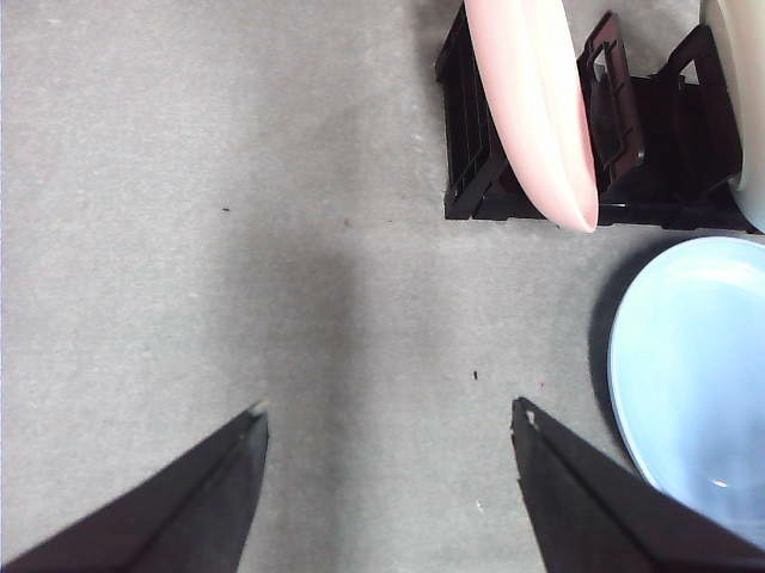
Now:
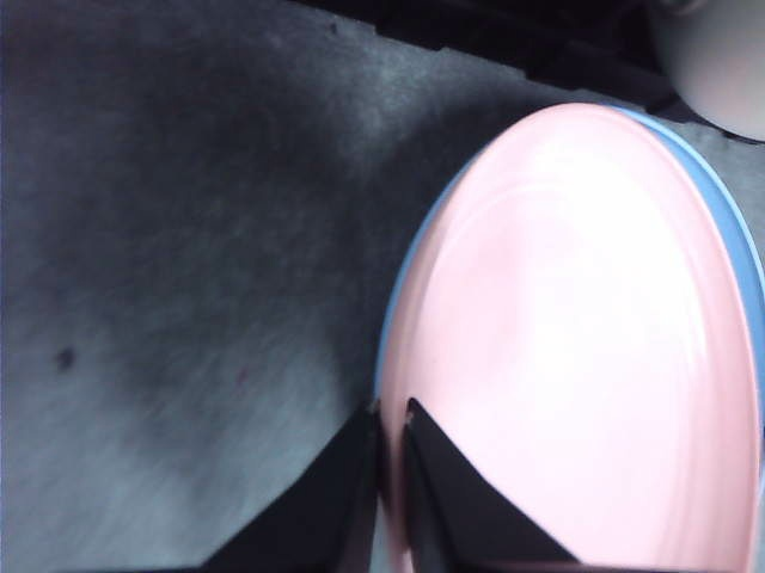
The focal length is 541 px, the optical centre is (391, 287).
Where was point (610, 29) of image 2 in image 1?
[704, 199]
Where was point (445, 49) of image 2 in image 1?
[614, 224]
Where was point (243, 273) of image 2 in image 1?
[536, 340]
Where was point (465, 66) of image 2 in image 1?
[626, 229]
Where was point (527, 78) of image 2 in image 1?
[663, 228]
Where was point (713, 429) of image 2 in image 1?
out of view
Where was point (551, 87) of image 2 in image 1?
[679, 230]
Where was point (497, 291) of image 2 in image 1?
[668, 341]
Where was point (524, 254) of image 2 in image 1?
[680, 321]
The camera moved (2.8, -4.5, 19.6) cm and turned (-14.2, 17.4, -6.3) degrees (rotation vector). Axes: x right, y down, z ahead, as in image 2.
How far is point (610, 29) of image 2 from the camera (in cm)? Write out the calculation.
Match in image 1: (704, 199)
Lens distortion: small
Without the rotation = (704, 199) rotated by (14.2, -17.4, 6.3) degrees = (538, 97)
Shift in x = 538 - 610 = -72 px
Pixels from centre = 538 - 391 = 147 px
Depth = (focal length × move right - pixels from centre × move ahead) / shift = (541 × 2.8 - 147 × 19.6) / (-72) = (1514.8 - 2881.2) / (-72) = -1366.4 / (-72) = 19.0 cm
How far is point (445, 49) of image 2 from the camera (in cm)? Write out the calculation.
Match in image 1: (614, 224)
Lens distortion: small
Without the rotation = (614, 224) rotated by (14.2, -17.4, 6.3) degrees = (457, 107)
Shift in y = 107 - 49 = 58 px
Pixels from centre = 107 - 287 = -180 px
Depth = (focal length × move down - pixels from centre × move ahead) / shift = (541 × (-4.5) - (-180) × 19.6) / 58 = (-2434.5 - (-3528)) / 58 = 1093.5 / 58 = 18.9 cm
